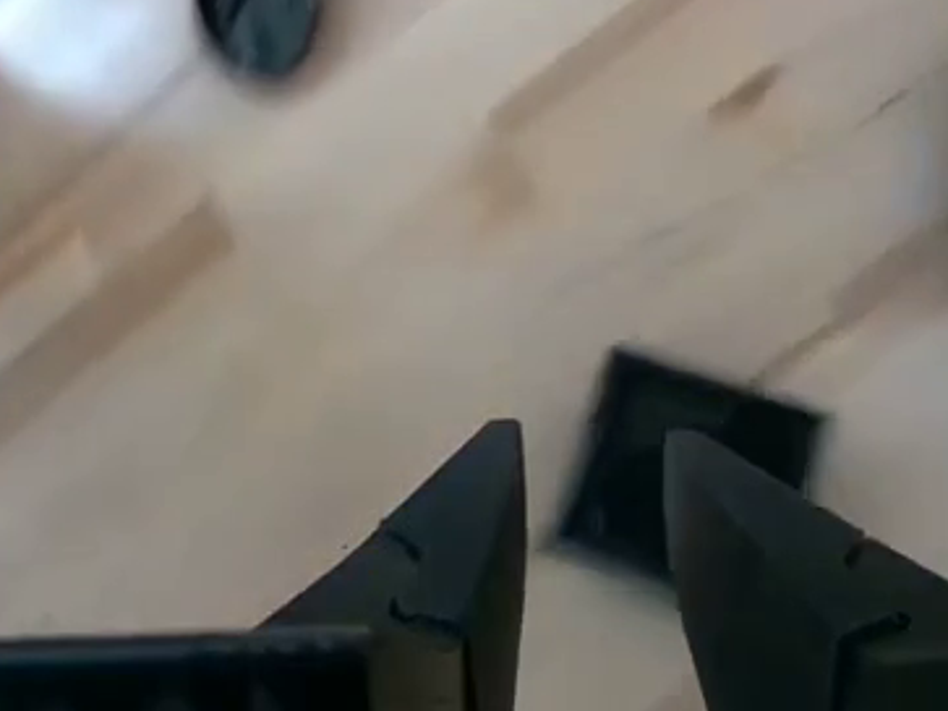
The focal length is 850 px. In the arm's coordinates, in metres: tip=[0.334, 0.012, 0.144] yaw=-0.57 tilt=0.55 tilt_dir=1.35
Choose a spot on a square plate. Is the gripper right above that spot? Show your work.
Square plate: pixel (648, 424)
Spot straight below the gripper: (658, 458)
Offset right in the image ≈ -0.002 m
Offset up in the image ≈ 0.008 m
Image right, in the arm's axes = (cos(yaw), sin(yaw)) = (cos(-0.57), sin(-0.57)) = (0.842, -0.540)
Image up, in the arm's axes = (-sin(yaw), cos(yaw)) = (0.540, 0.842)
Move = offset right × image right + offset up × image up = -0.002 × (0.842, -0.540) + 0.008 × (0.540, 0.842) = (0.003, 0.008) m
New position = tip + move = (0.334, 0.012) + (0.003, 0.008) = (0.337, 0.020) m
Distance to move = √(0.003² + 0.008²) = 0.009 m
Lined up (within 0.02 m)? 0.009 < 0.02, so yes
